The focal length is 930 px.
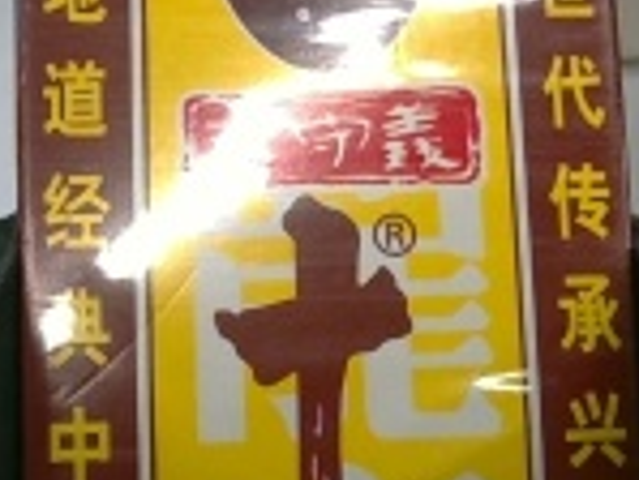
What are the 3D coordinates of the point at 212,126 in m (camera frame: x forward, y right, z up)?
(0.084, -0.010, 0.010)

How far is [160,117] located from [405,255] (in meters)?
0.025

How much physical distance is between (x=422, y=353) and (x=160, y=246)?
0.081 ft

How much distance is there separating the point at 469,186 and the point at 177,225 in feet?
0.086

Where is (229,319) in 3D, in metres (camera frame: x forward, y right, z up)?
(0.080, -0.008, -0.007)

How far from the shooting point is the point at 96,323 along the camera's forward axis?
79 mm

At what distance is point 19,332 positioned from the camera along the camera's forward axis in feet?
0.261

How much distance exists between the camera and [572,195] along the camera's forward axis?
86mm

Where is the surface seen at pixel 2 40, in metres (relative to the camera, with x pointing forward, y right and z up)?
(0.379, -0.129, 0.080)

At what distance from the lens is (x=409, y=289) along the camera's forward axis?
0.083 meters

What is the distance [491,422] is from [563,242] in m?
0.018

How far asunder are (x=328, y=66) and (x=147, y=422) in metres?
0.036

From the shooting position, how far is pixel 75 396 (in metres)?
0.078

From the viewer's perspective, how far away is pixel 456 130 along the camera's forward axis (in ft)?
0.282

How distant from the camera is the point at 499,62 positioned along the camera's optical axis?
88 mm

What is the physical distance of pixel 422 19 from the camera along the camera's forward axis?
3.46 inches

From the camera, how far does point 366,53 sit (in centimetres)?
8.7
